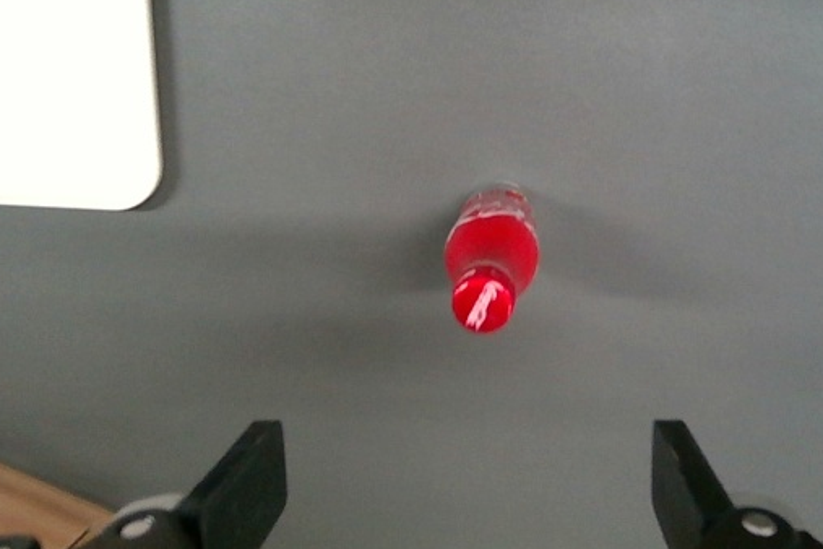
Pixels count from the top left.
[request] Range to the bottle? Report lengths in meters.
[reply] Approximately 0.298 m
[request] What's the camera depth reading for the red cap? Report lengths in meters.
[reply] Approximately 0.268 m
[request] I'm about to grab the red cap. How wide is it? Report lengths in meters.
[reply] Approximately 0.027 m
